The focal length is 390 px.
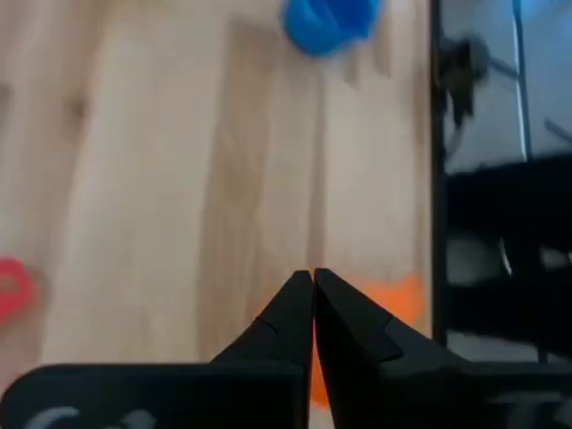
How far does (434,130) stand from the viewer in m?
0.448

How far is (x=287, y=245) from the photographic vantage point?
12.68 inches

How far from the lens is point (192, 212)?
28.6 centimetres

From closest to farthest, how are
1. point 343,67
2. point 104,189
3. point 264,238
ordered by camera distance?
1. point 104,189
2. point 264,238
3. point 343,67

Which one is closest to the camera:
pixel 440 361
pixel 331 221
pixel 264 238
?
pixel 440 361

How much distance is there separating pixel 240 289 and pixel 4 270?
0.497 ft

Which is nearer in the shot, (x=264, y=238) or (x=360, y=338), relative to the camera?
(x=360, y=338)

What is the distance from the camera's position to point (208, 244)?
11.30 inches

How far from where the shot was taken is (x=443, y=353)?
61 millimetres

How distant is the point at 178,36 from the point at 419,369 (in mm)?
318

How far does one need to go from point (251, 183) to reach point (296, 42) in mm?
145

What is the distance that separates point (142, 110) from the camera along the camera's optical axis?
281 millimetres

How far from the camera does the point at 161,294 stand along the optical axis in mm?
263

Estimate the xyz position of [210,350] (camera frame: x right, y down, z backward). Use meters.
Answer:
(-0.054, 0.097, -0.272)

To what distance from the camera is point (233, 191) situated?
1.006 feet

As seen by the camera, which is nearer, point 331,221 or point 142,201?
point 142,201

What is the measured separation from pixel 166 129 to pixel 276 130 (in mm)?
96

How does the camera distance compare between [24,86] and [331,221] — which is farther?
[331,221]

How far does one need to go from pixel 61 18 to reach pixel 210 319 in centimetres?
23.6

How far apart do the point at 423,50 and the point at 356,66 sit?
4.70 inches

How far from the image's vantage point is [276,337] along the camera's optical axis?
66 mm

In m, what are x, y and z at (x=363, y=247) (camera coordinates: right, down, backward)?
(0.072, 0.031, -0.364)

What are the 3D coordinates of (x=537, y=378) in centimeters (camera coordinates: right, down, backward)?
(2.3, 1.5, -3.5)
